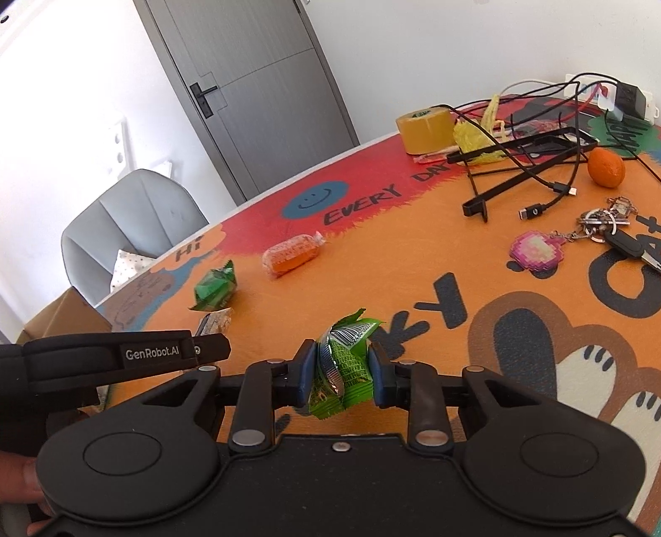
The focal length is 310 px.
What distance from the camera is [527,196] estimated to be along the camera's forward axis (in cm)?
24.6

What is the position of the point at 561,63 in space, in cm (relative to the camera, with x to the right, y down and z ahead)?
(45.7, -41.5, 39.2)

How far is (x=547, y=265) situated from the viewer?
18.0 cm

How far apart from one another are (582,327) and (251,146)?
1.879m

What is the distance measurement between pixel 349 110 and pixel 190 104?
95.0cm

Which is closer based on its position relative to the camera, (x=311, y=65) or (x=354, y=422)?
(x=354, y=422)

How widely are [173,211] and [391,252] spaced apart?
0.821 meters

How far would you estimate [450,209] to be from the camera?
0.911 ft

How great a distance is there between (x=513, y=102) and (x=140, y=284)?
2.477ft

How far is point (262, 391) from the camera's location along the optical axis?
0.077m

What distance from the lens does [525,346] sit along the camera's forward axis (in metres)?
0.150

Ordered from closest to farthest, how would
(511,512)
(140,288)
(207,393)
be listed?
(511,512) < (207,393) < (140,288)

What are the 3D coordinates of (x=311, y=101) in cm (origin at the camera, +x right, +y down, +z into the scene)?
(-12.5, -101.1, 170.6)

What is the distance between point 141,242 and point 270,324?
821 millimetres

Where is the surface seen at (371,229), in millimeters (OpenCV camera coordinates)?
(40, -38, 301)

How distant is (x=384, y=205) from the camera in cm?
32.8

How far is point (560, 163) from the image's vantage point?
0.856ft

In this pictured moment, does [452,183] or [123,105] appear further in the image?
[123,105]

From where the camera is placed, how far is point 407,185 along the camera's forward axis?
343mm

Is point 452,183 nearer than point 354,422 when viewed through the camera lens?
No

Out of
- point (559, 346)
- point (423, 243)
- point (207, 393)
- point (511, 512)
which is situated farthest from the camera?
point (423, 243)

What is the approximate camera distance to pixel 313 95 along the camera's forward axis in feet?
5.534

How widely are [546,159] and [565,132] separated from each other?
0.081 meters
